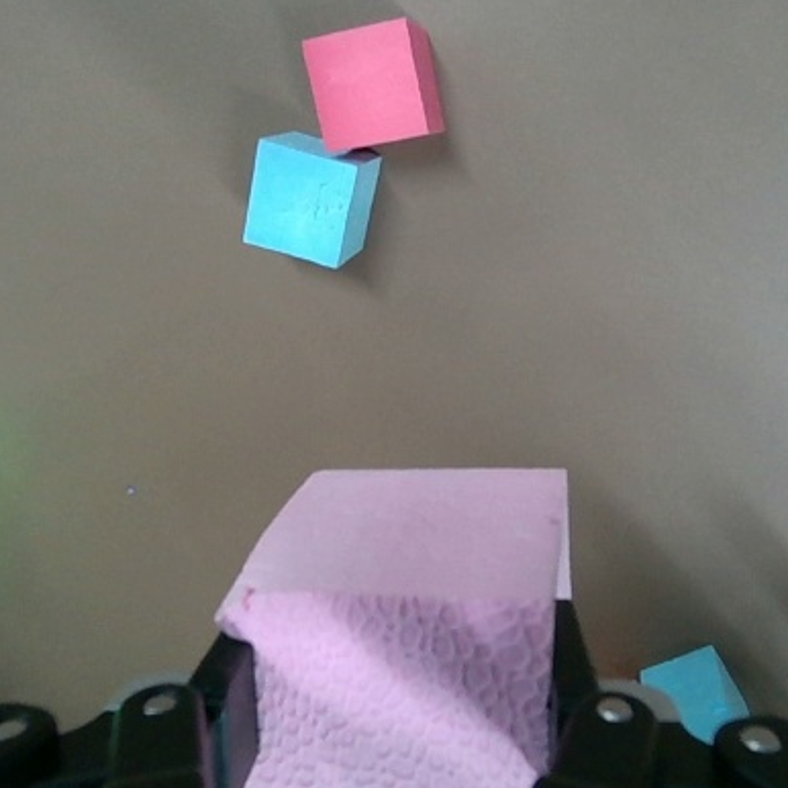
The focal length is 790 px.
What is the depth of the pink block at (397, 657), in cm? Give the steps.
True size ≈ 5.2 cm
Opposite edges: (256, 657), (550, 657)
Size in the image = 550 − 256 = 294 px
Distance from the camera = focal length × true size / size in the image = 790 × 5.2 / 294 = 14.0 cm
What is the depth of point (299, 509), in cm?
16.5
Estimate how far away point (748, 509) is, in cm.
53.9
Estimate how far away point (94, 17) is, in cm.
49.3
